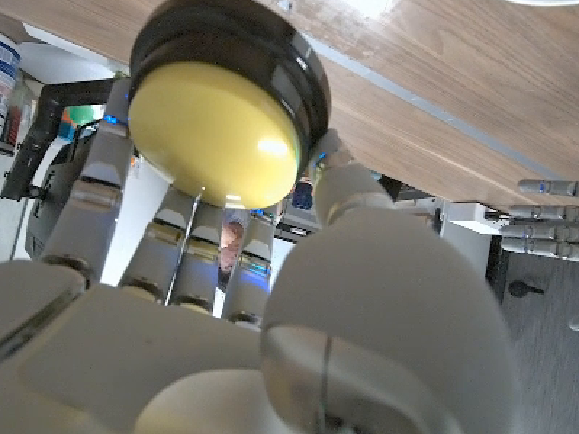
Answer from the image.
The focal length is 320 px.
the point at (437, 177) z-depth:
74 cm
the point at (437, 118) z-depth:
51 cm
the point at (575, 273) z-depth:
176 cm
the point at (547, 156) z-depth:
56 cm
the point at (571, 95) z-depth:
41 cm
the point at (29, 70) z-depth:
78 cm
